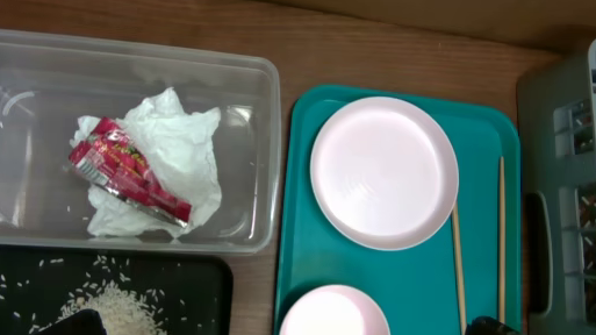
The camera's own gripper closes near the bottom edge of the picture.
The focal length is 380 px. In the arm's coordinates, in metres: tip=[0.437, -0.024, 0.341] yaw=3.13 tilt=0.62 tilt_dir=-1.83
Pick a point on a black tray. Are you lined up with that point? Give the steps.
Black tray: at (194, 277)
Going straight down, the gripper lands at: (233, 269)
Gap right in the picture: about -0.043 m
Gap up in the picture: about -0.007 m
Picture right, in the arm's axes = (cos(yaw), sin(yaw)) = (cos(3.13), sin(3.13)) = (-1.000, 0.012)
Picture up, in the arm's axes = (-sin(yaw), cos(yaw)) = (-0.012, -1.000)
Move = gap right * picture right + gap up * picture up = -0.043 * (-1.000, 0.012) + (-0.007) * (-0.012, -1.000) = (0.043, 0.006) m
Target = tip + move = (0.437, -0.024) + (0.043, 0.006) = (0.480, -0.018) m
Distance to move = sqrt(0.043^2 + 0.006^2) = 0.043 m
Lined up (within 0.02 m)? 0.043 >= 0.02, so no
